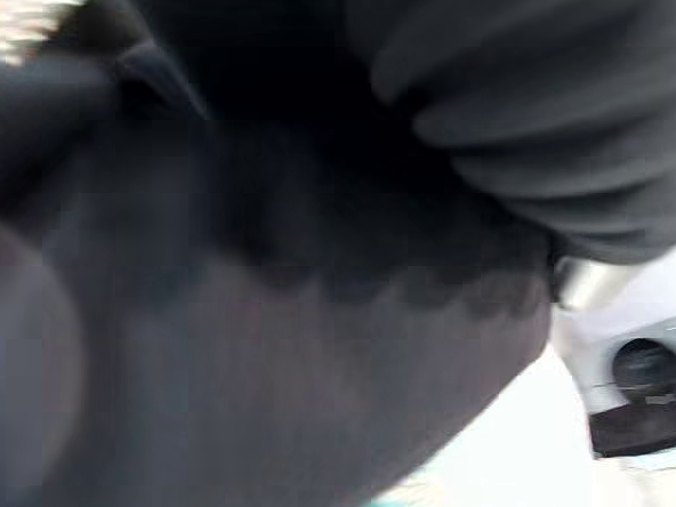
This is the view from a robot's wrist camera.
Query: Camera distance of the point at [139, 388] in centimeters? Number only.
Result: 7.1
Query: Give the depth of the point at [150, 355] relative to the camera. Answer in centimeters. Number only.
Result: 7.2
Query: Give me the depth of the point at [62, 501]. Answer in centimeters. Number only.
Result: 7.7
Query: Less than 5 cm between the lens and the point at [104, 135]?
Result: No
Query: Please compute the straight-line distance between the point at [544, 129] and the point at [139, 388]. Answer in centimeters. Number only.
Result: 9.4
